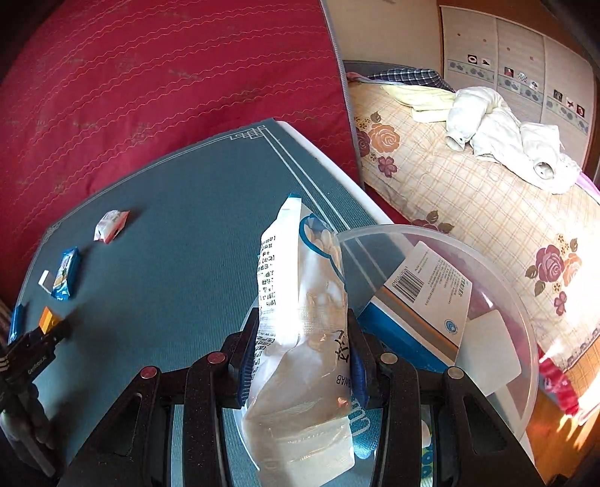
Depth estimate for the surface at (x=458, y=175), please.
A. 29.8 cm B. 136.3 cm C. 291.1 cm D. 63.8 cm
D.
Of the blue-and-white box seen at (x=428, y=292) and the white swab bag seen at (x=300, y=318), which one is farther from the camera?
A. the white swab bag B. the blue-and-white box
B.
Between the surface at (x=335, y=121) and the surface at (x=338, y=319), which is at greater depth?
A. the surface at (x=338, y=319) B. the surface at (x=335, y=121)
B.
